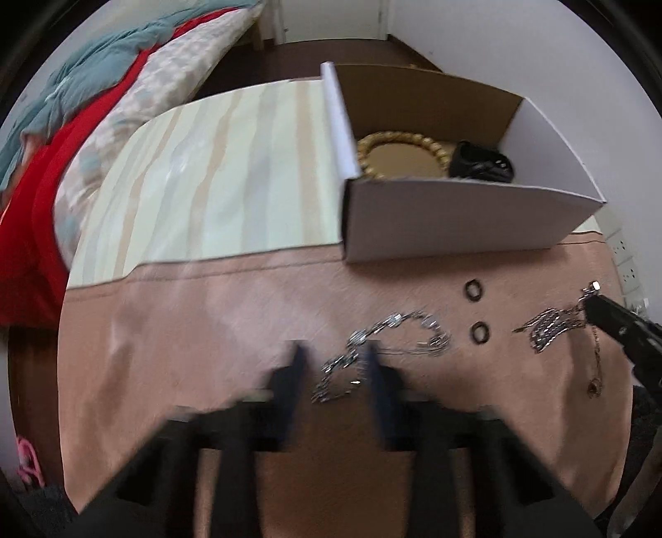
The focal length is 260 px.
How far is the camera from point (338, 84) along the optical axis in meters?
0.14

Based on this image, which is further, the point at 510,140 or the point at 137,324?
the point at 510,140

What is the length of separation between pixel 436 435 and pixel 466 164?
0.507ft

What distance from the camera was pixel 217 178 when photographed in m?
0.17

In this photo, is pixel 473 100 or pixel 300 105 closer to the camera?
pixel 473 100

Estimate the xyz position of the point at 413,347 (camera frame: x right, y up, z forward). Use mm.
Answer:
(43, -35, 127)

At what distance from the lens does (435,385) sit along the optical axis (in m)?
0.12

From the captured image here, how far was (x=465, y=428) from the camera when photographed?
0.212 ft

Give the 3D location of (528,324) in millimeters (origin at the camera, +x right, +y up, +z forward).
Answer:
(129, -29, 130)

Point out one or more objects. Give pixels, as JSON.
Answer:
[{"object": "thin crystal bracelet", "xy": [397, 330]}]

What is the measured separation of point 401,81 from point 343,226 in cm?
12.9

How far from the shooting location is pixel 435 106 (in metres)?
0.15

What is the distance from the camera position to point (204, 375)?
12.0 centimetres

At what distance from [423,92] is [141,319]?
25.5cm

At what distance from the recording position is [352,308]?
0.444 feet

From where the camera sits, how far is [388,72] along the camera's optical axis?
12.9 cm

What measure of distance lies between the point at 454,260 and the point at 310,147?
0.14 metres

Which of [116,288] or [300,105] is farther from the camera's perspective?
[300,105]
